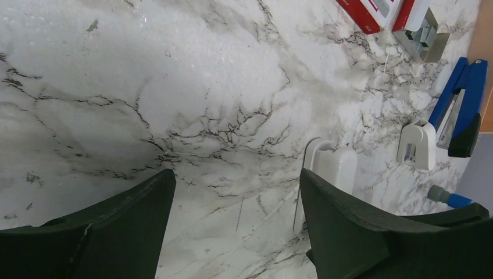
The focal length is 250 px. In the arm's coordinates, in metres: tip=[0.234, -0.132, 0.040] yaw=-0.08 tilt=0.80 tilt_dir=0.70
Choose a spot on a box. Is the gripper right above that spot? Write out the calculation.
Box: at (372, 13)
Where the gripper would land: (212, 158)
Offset right in the image: about 0.137 m
Offset up in the image: about 0.099 m
Image right, in the arm's axes = (cos(yaw), sin(yaw)) = (cos(-0.08), sin(-0.08)) = (0.997, -0.080)
Image up, in the arm's axes = (-sin(yaw), cos(yaw)) = (0.080, 0.997)
Move = offset right * image right + offset up * image up = 0.137 * (0.997, -0.080) + 0.099 * (0.080, 0.997) = (0.145, 0.088) m
New position = tip + move = (0.234, -0.132) + (0.145, 0.088) = (0.379, -0.044) m
Length of the move = sqrt(0.145^2 + 0.088^2) = 0.170 m
Lined up (within 0.02 m)? 0.170 >= 0.02, so no
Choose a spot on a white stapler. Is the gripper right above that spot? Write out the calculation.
White stapler: at (416, 151)
Where the gripper would land: (212, 158)
Offset right in the image: about 0.288 m
Offset up in the image: about -0.054 m, ignoring height (the point only appears above the landing spot because of the viewpoint)
Image right, in the arm's axes = (cos(yaw), sin(yaw)) = (cos(-0.08), sin(-0.08)) = (0.997, -0.080)
Image up, in the arm's axes = (-sin(yaw), cos(yaw)) = (0.080, 0.997)
Move = offset right * image right + offset up * image up = 0.288 * (0.997, -0.080) + (-0.054) * (0.080, 0.997) = (0.283, -0.077) m
New position = tip + move = (0.234, -0.132) + (0.283, -0.077) = (0.517, -0.209) m
Length of the move = sqrt(0.283^2 + (-0.077)^2) = 0.293 m
Lined up (within 0.02 m)? 0.293 >= 0.02, so no
